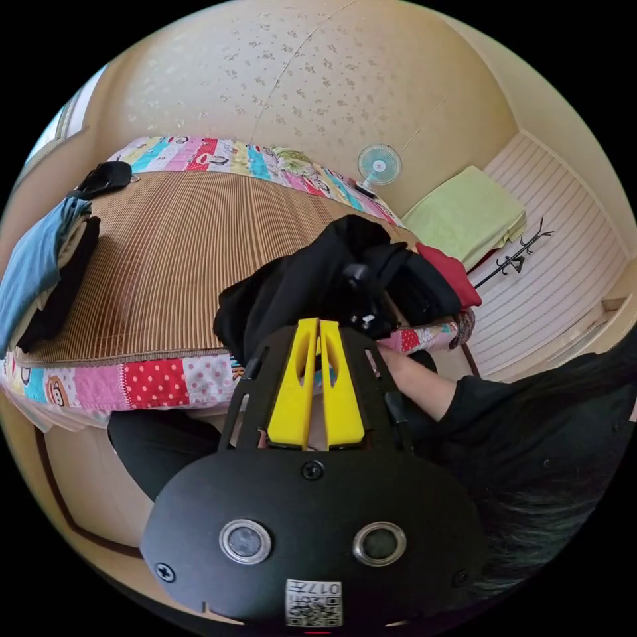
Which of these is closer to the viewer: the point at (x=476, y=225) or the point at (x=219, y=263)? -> the point at (x=219, y=263)
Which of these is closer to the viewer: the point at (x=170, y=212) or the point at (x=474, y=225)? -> the point at (x=170, y=212)
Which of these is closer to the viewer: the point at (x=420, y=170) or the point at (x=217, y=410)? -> the point at (x=217, y=410)
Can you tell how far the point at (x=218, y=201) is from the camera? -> ~502 mm
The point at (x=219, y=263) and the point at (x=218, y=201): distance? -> ~326 mm
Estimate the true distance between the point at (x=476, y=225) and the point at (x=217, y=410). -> ~2541 mm
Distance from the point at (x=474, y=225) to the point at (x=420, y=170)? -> ~845 mm
